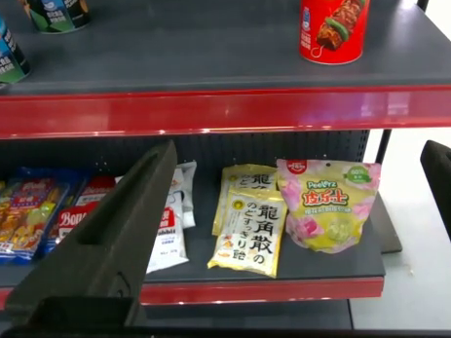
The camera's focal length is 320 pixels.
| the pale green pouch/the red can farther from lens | The pale green pouch. |
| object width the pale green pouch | 15.3 cm. |
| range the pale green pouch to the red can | 36.2 cm. |
